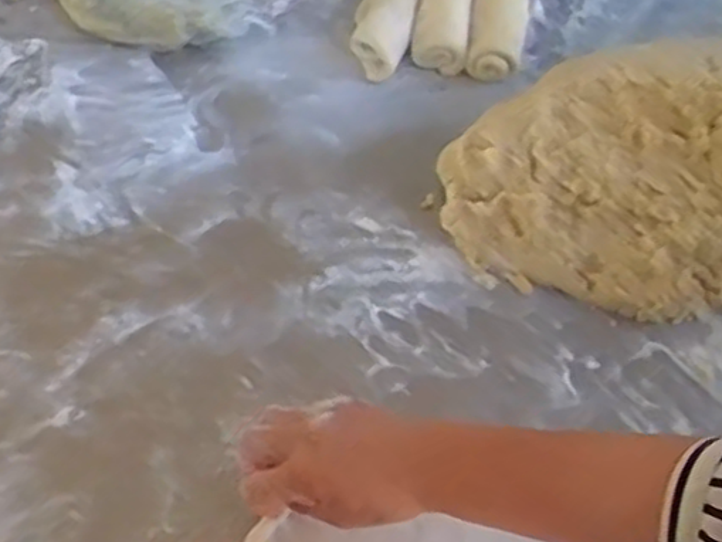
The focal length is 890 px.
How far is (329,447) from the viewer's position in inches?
21.67

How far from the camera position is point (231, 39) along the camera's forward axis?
37.48 inches

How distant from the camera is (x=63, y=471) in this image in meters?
0.654

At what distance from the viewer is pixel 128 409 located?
683 mm

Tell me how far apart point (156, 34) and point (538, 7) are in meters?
0.404

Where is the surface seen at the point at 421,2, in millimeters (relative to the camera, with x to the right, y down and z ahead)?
(64, -282, 937)

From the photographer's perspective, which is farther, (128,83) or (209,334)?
(128,83)

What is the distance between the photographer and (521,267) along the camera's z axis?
0.750 metres

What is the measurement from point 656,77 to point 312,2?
0.395 meters

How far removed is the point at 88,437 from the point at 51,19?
19.68 inches

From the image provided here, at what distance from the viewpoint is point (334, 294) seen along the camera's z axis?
75.8 cm

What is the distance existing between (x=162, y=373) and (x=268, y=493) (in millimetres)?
173

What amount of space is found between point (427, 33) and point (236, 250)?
323 mm

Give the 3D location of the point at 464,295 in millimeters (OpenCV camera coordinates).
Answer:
(88, 21, 751)

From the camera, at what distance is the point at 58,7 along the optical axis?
96.5 cm

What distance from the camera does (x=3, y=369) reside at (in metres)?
0.712

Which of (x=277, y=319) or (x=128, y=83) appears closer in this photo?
(x=277, y=319)

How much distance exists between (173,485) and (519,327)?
0.296 metres

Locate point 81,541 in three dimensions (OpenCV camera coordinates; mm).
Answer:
(-193, 187, 626)

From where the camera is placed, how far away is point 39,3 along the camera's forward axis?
978 mm

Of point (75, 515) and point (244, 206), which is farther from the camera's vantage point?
point (244, 206)

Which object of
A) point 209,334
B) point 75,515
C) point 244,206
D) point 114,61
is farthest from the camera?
point 114,61

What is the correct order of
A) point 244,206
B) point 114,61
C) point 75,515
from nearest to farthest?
point 75,515 → point 244,206 → point 114,61
